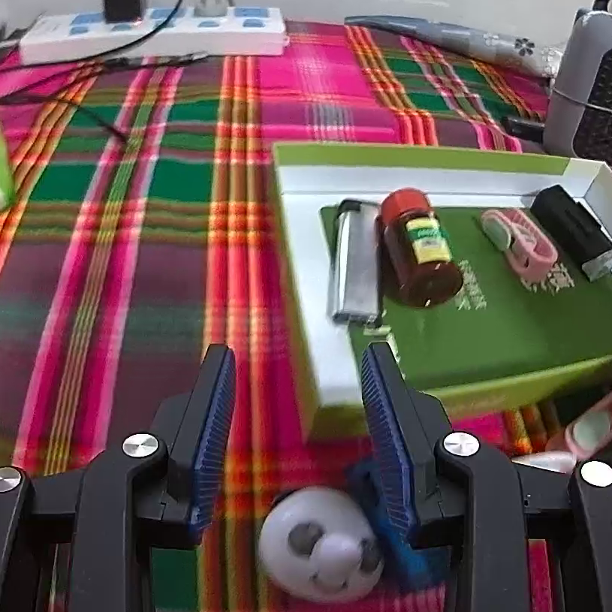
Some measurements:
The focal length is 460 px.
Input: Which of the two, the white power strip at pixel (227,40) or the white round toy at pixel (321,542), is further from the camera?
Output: white power strip
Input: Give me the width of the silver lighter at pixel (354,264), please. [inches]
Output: 0.9
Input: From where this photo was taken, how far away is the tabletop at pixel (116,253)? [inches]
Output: 8.7
